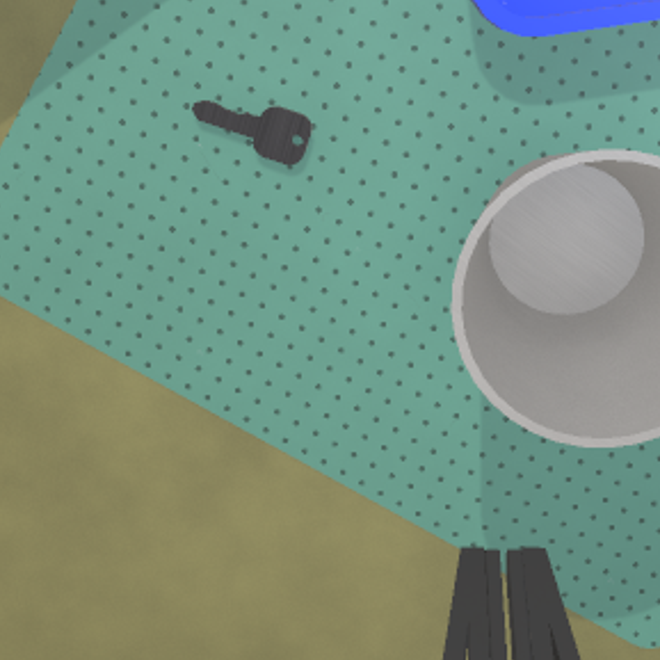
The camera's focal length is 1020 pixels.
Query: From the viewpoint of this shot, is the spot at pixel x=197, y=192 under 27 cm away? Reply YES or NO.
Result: NO
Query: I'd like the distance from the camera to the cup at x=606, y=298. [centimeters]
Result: 36.8 cm
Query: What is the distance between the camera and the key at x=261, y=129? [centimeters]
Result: 35.9 cm
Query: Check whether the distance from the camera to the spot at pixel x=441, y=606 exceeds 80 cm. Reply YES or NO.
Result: NO
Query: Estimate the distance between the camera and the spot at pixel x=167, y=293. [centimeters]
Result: 38.5 cm
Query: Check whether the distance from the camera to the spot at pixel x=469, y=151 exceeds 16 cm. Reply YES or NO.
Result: YES
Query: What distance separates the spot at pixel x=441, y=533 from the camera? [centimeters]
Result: 40.7 cm
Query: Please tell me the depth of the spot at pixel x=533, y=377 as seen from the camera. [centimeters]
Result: 32.4 cm
